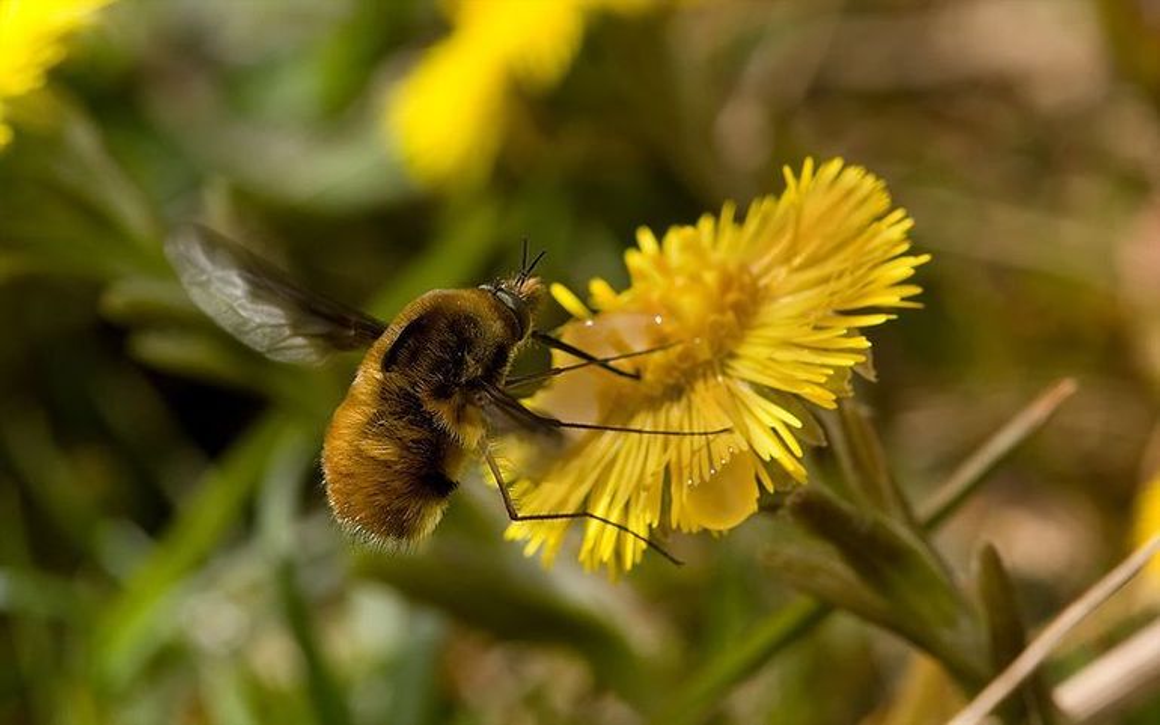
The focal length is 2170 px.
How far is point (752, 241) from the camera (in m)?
0.089
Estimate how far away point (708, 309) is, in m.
0.086
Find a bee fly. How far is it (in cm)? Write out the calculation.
Location: (396, 380)
Opposite edges: (166, 253), (677, 561)
Apparent span = √((677 - 166)² + (561 - 253)²) = 597 px
Physical span ≈ 2.3 cm
Distance = focal length · physical span / apparent span = 2170 · 2.3 / 597 = 8.4 cm
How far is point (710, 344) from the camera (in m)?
0.085
